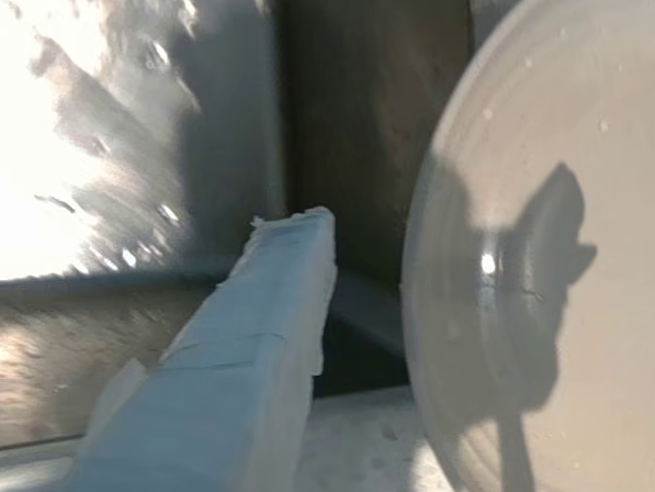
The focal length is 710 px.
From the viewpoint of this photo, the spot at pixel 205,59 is 391 mm away.
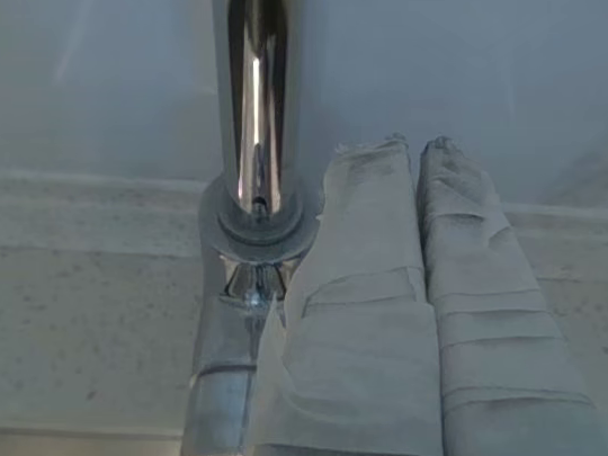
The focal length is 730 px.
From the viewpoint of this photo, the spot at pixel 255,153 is 247 mm away.
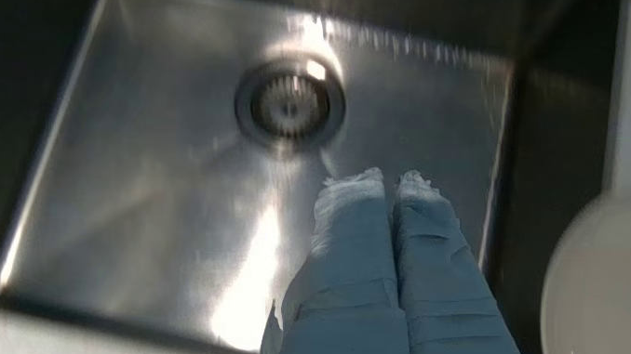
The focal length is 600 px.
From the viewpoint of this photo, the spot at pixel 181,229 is 598 mm away.
